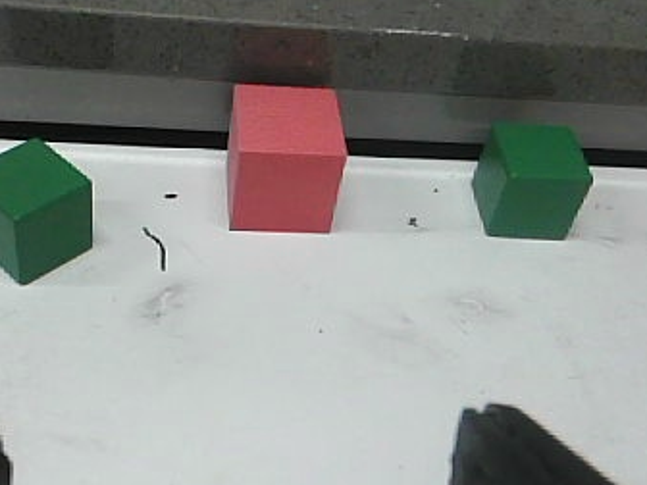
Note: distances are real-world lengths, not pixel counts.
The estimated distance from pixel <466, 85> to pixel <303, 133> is 11.7 centimetres.
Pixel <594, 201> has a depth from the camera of 61.1 centimetres.
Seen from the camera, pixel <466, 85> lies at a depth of 57.4 centimetres.
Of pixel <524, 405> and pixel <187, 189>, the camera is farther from pixel <187, 189>.
